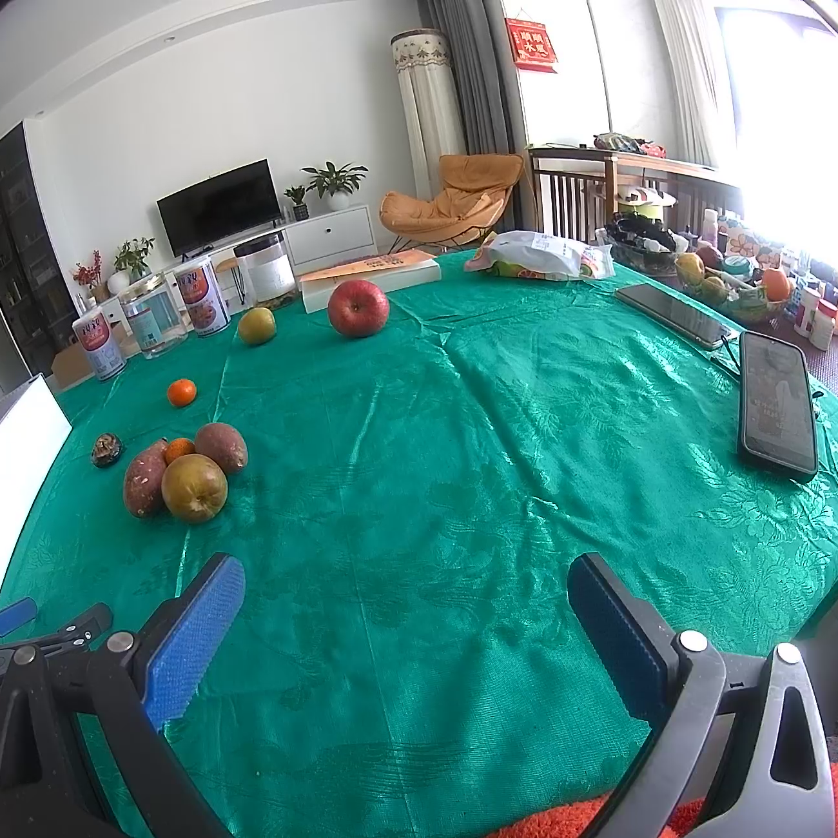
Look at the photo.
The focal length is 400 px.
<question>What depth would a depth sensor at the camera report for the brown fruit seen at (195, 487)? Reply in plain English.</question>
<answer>It's 24.0 centimetres away.</answer>
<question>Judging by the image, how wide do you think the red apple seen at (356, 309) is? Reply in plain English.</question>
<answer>6.7 centimetres</answer>
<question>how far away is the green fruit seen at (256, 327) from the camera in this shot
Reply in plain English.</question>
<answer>Somewhere near 46.8 centimetres.</answer>
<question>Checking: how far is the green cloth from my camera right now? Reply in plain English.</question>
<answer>It's roughly 16.5 centimetres from the lens.</answer>
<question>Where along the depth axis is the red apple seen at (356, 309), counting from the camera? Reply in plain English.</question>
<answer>Approximately 41.2 centimetres.</answer>
